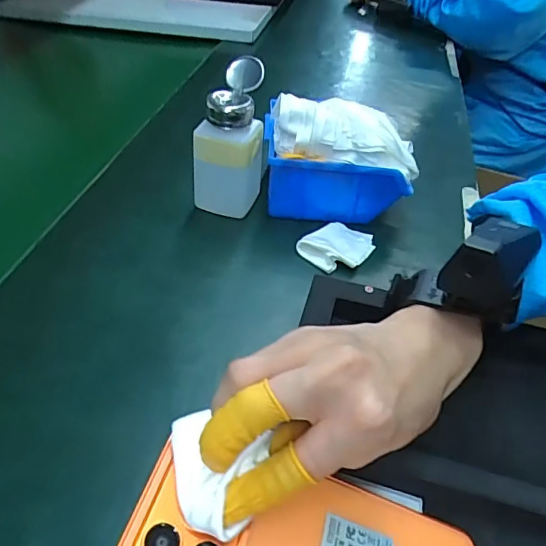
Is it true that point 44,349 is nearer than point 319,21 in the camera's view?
Yes

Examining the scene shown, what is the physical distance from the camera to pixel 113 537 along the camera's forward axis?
24.8 cm

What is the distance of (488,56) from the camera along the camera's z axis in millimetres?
885

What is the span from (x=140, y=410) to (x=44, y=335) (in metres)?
0.088

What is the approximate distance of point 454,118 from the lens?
0.649 metres

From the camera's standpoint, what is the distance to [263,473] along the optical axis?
20.8 cm

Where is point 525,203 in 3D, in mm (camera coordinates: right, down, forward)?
(162, -45, 311)

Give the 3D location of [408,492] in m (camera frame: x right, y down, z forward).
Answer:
(0.076, 0.122, 0.269)

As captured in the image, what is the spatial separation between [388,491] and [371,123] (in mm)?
309

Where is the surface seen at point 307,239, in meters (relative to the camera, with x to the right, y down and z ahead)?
(0.030, -0.029, 0.422)

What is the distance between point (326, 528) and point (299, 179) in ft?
0.931

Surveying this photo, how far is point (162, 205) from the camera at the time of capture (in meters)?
0.442

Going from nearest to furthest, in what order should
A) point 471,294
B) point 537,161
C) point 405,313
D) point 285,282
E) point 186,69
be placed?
point 471,294
point 405,313
point 285,282
point 186,69
point 537,161

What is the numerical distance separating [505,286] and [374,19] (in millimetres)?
813

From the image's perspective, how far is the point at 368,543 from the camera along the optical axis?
231 millimetres

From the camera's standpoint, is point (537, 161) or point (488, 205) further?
point (537, 161)

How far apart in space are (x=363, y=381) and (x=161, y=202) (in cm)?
29.8

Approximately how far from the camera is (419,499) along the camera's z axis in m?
0.267

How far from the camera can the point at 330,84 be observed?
0.692 meters

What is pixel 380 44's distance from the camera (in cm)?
83.1

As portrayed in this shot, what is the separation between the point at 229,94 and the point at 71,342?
22.9cm

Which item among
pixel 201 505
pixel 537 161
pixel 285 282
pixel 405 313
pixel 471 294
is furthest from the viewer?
pixel 537 161
